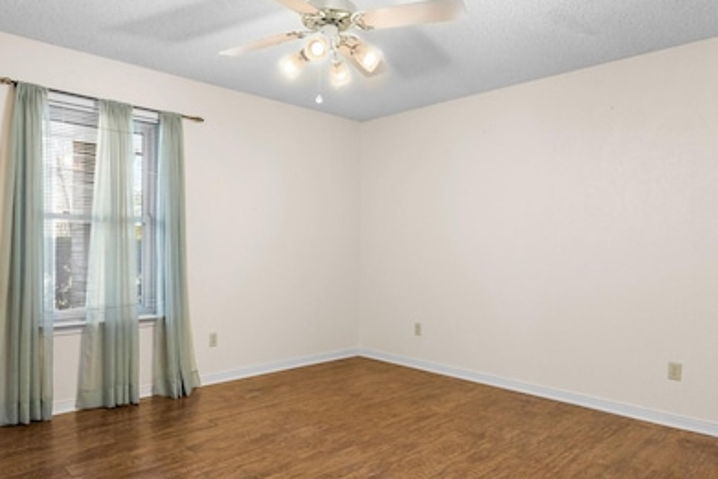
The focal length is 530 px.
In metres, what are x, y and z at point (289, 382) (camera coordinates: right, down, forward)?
(-0.62, 1.25, 4.56)

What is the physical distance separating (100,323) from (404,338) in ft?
9.53

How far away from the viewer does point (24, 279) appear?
3294mm

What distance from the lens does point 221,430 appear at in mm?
3326

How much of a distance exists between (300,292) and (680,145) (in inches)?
131

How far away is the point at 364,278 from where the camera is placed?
5.79m

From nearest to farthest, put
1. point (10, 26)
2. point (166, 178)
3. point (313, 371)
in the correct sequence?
point (10, 26)
point (166, 178)
point (313, 371)

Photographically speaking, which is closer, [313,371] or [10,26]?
[10,26]

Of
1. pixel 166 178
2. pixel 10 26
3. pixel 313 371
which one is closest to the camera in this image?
pixel 10 26

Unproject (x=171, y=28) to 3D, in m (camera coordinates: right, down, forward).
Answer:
(-1.19, -1.34, 3.29)

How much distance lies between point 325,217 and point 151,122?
2017 mm

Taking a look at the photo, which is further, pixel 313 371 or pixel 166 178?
pixel 313 371

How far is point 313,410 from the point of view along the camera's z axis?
381cm

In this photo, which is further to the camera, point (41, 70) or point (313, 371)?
point (313, 371)

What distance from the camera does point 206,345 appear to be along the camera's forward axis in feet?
14.6

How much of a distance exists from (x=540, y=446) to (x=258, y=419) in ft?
5.94

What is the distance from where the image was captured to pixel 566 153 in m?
4.30

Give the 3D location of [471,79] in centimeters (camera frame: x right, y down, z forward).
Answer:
(90, -130, 441)

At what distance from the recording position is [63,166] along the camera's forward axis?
11.9ft

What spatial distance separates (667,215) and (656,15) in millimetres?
1322

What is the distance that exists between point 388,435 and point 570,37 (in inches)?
111

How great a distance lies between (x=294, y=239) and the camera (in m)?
5.18

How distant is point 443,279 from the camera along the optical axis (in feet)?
16.7
